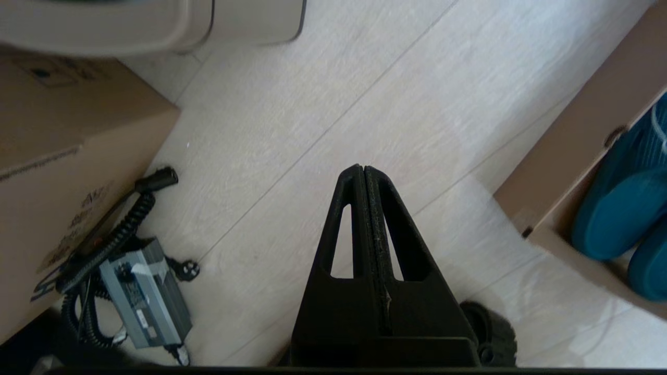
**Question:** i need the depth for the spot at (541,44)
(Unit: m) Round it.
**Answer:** It's roughly 0.45 m from the lens.

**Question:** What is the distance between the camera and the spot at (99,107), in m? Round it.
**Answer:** Maybe 0.42 m.

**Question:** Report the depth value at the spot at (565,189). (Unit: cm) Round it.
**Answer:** 40 cm, roughly.

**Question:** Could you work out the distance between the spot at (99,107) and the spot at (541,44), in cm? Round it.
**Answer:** That's roughly 58 cm.

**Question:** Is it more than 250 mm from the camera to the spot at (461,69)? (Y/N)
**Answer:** Y.

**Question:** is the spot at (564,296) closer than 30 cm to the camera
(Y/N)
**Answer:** N.

